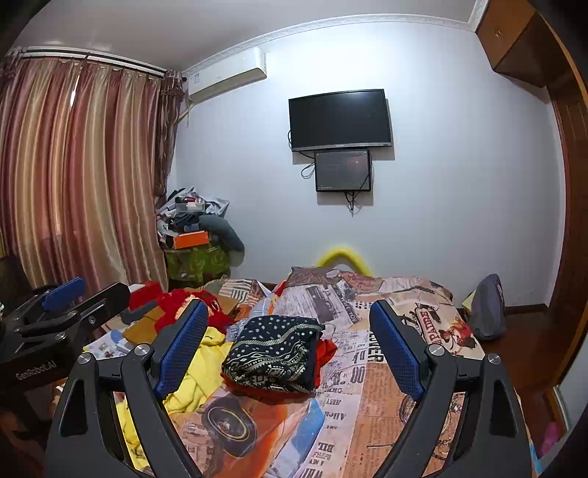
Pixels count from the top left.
Which would the camera see as farther away: the spot at pixel column 187, row 185 or the spot at pixel column 339, row 163? the spot at pixel column 187, row 185
What distance is the spot at pixel column 458, row 139 from the camera at? ~115 centimetres
Tell me how far into the scene the spot at pixel column 302, row 230 sits, measured from the camera. ~177 centimetres
Need depth of the spot at pixel column 278, row 384 from the camera. ~43 centimetres
Which one is more distant from the lens: the spot at pixel column 329, row 300 or the spot at pixel column 361, row 204? the spot at pixel column 361, row 204
